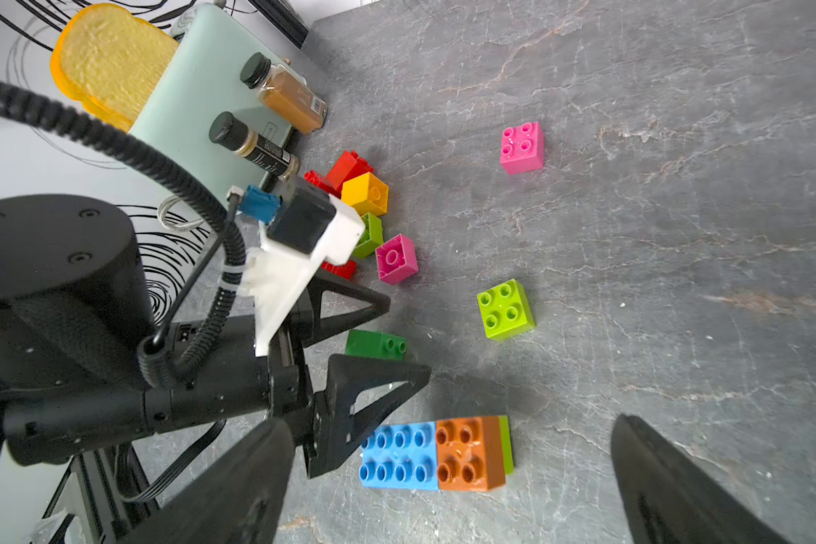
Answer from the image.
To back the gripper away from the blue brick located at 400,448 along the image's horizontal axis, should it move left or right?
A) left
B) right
B)

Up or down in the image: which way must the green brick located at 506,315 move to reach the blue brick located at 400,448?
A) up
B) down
B)

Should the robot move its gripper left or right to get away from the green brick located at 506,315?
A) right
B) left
B)

